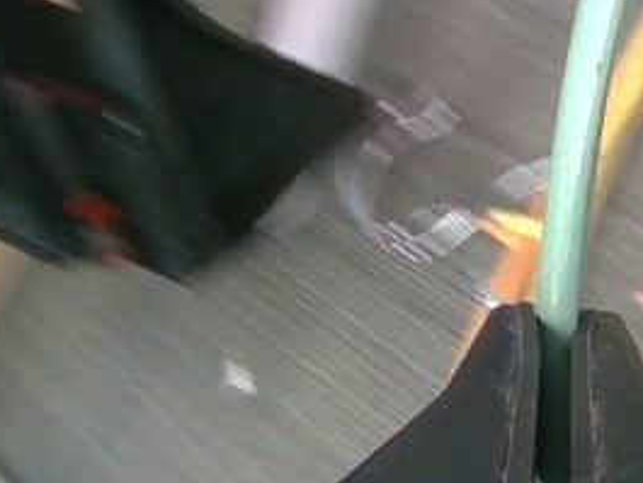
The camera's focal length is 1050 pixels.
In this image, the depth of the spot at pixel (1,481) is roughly 502 millimetres.
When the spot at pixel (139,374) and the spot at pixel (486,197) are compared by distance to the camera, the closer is the spot at pixel (486,197).
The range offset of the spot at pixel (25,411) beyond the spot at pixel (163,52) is 238 millimetres.
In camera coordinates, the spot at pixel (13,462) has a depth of 501 millimetres.
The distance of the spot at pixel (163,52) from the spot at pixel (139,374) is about 222 millimetres.
